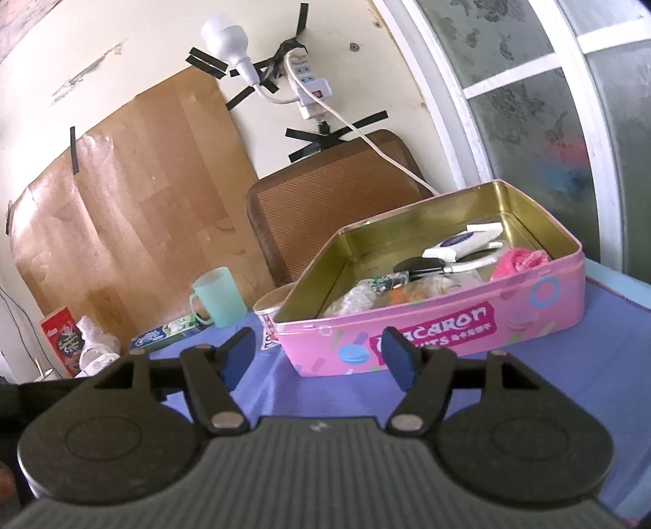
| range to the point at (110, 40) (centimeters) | 47 |
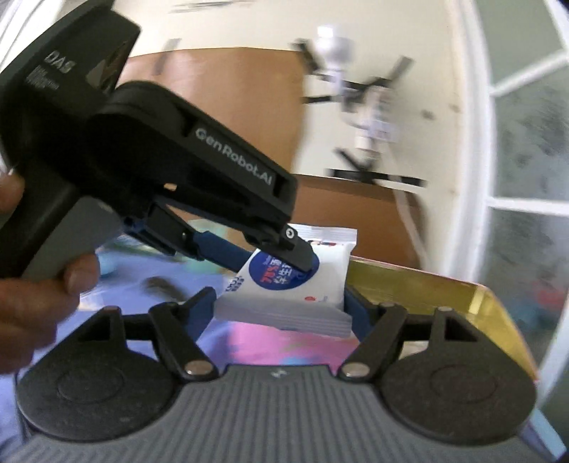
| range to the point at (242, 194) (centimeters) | 10 |
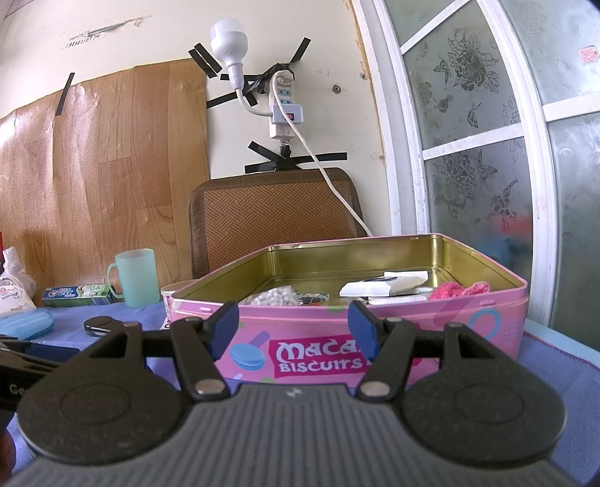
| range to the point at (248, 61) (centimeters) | 56 |
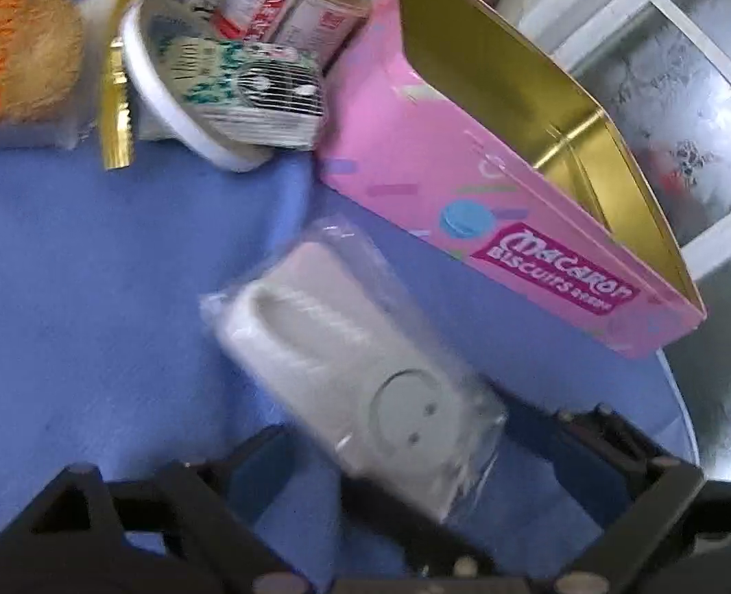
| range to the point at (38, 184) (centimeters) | 15 |
